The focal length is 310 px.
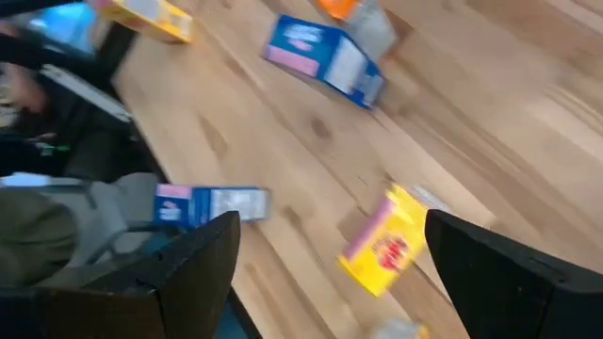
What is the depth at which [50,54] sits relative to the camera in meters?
0.542

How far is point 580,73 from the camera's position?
26.1cm

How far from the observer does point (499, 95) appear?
0.289 meters

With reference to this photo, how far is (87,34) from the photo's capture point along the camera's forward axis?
27.30 inches

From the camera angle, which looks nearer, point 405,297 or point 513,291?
point 513,291

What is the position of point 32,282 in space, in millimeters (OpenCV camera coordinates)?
(-485, 198, 535)

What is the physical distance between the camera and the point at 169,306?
6.3 centimetres

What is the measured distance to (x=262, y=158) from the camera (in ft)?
1.400

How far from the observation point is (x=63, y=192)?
0.619 m

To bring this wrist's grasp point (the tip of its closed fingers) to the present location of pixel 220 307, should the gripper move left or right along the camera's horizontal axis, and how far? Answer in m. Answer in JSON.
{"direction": "left", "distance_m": 0.036}

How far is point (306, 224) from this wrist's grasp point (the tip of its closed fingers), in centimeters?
28.1

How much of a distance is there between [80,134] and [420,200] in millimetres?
724

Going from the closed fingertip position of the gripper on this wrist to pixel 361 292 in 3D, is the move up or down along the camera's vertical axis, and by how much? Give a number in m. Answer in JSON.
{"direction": "down", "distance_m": 0.120}

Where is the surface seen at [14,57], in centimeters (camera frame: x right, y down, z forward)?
(-48.9, -18.7, 50.6)

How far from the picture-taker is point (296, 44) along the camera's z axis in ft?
0.848

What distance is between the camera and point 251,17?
453 mm

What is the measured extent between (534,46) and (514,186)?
0.427ft

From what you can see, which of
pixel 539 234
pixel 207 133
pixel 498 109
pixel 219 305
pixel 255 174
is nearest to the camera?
pixel 219 305

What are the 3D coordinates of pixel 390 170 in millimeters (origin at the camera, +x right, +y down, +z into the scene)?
(92, 1, 337)

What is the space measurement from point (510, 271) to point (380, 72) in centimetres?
31.5

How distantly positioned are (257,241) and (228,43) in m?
0.304

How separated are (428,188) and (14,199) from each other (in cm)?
70.2

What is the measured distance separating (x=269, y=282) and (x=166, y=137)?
313mm

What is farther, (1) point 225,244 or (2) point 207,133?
(2) point 207,133

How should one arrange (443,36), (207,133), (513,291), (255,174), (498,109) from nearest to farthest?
(513,291) < (498,109) < (443,36) < (255,174) < (207,133)

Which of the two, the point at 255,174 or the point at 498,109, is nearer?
the point at 498,109

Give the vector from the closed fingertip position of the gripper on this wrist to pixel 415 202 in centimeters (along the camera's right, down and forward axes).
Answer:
(6.4, 0.4, 10.2)
